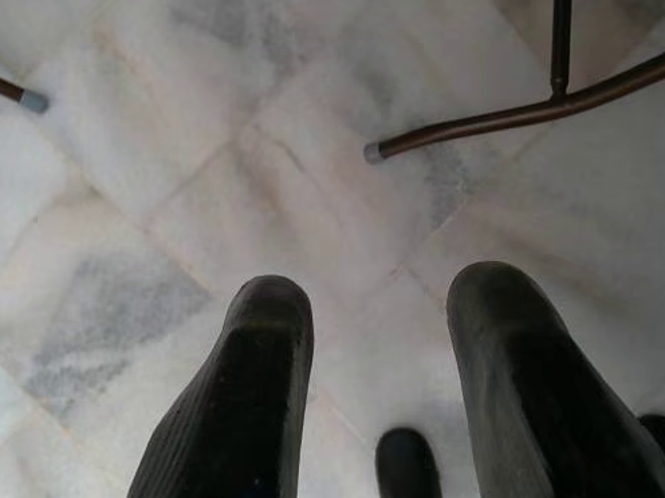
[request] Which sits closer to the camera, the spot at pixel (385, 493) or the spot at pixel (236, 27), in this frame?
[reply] spot at pixel (385, 493)
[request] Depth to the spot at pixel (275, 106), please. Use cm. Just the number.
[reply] 74.2
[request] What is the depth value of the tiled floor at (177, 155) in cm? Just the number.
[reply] 73.9
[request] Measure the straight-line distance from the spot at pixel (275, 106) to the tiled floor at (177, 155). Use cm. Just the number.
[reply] 14.6
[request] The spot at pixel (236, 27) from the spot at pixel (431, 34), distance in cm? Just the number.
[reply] 26.6
